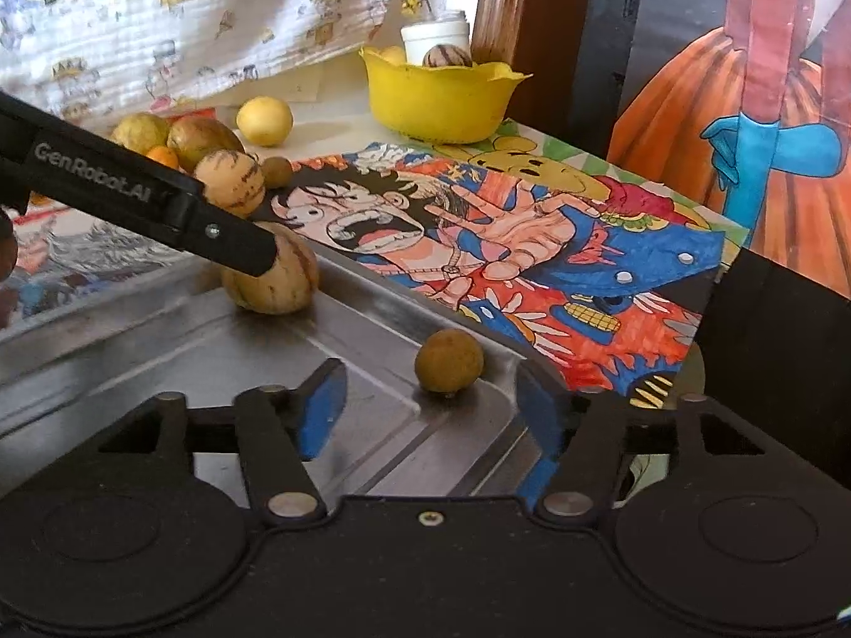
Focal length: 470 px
| true distance the small brown round fruit at x=449, y=361 to the metal tray at x=132, y=326 | 15.5 cm |
| width across the small brown round fruit at x=449, y=361 | 3.0 cm |
| range to the small brown round fruit at x=449, y=361 | 18.5 cm |
| the metal tray at x=132, y=326 observed depth | 19.6 cm |
